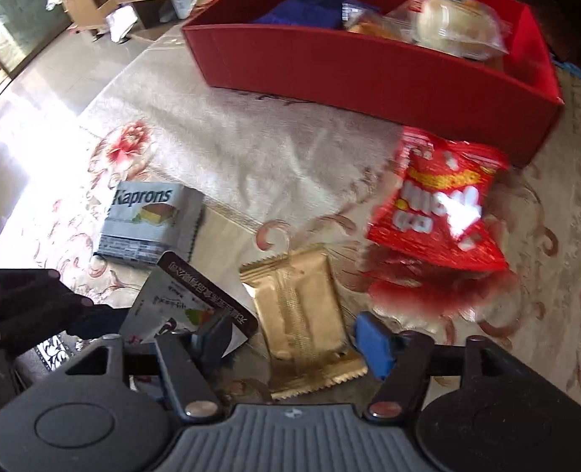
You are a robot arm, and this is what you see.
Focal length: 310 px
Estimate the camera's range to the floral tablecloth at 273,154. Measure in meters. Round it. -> 0.22
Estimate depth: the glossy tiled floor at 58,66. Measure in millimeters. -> 1163
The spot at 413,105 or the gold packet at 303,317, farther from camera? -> spot at 413,105
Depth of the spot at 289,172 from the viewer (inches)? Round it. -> 8
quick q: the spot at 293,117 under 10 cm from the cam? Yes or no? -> No
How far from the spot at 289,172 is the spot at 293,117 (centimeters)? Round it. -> 5
